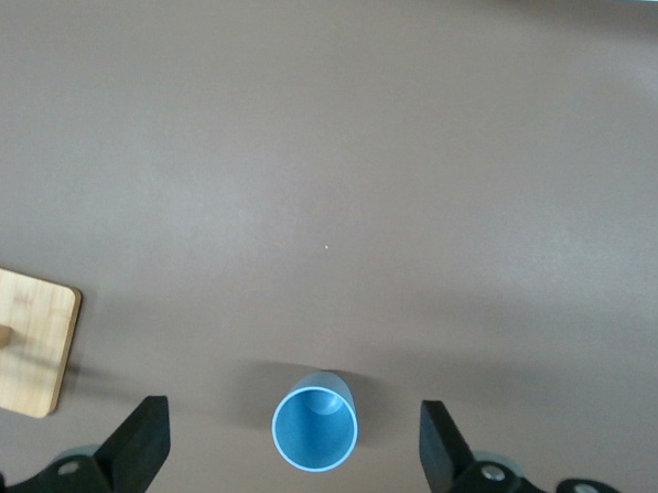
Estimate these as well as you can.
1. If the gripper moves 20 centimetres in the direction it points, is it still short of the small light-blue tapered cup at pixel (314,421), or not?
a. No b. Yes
b
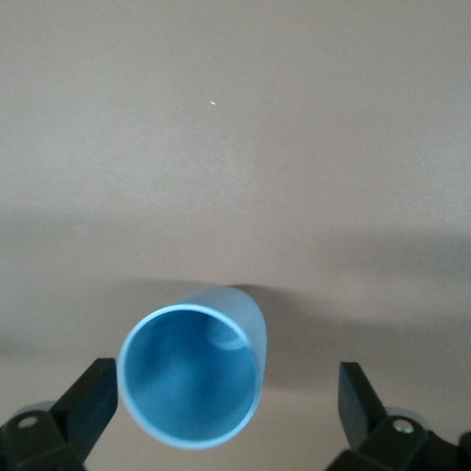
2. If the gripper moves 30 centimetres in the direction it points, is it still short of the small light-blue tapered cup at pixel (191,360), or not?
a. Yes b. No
b
